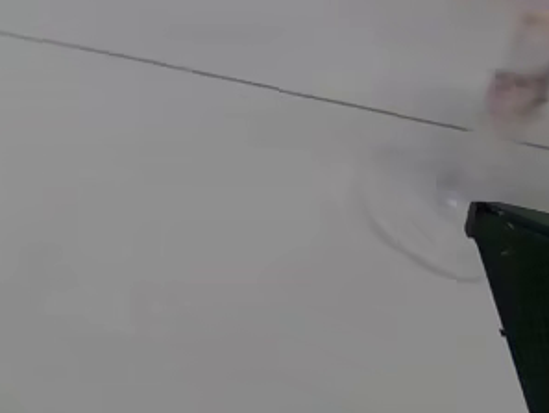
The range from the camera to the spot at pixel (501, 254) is 10.3 centimeters.
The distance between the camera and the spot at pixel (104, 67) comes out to 30.4 centimeters.
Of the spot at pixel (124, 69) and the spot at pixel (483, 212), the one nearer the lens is the spot at pixel (483, 212).
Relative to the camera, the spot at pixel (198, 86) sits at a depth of 30.9 centimeters.
